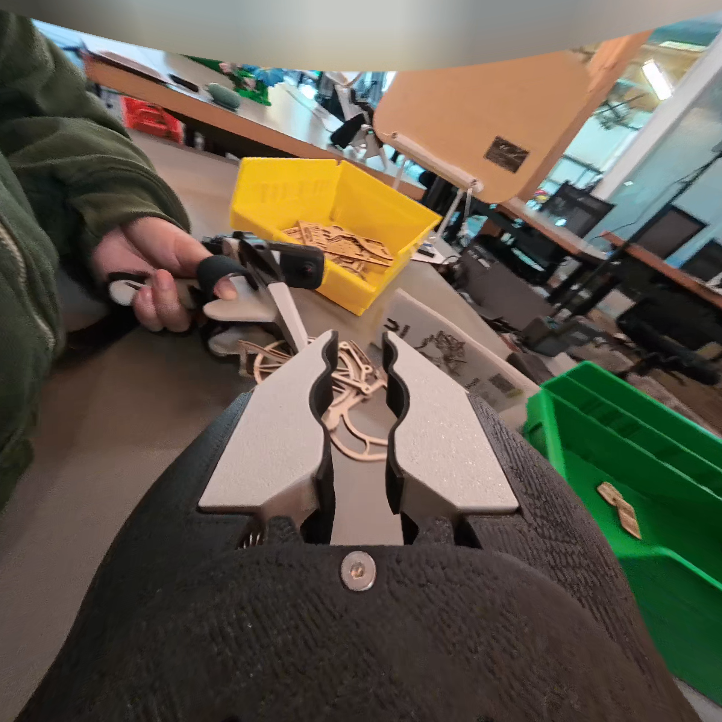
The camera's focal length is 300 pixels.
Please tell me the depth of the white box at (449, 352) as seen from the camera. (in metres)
0.312m.

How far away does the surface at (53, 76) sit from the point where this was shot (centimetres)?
25.7cm.

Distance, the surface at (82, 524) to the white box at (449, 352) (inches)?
11.7in.

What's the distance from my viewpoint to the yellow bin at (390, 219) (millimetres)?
568mm.

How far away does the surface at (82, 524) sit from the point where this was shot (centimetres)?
15.5cm.

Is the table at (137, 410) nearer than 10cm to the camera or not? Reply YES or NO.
NO.

